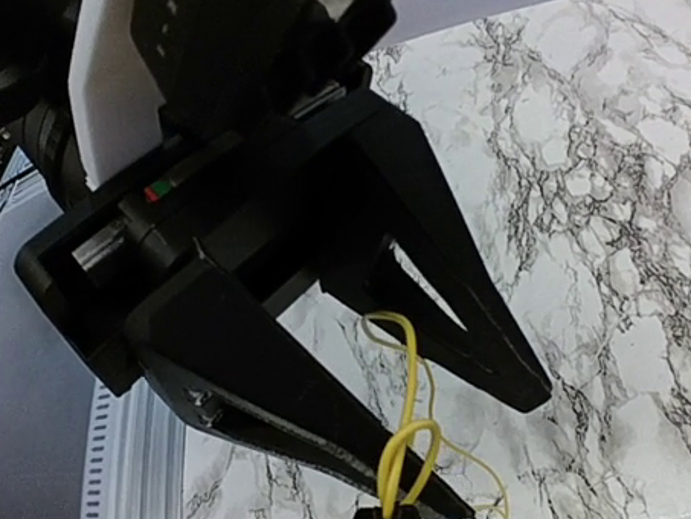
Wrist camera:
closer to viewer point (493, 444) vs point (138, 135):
point (138, 135)
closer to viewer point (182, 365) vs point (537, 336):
point (182, 365)
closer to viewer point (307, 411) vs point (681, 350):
point (307, 411)
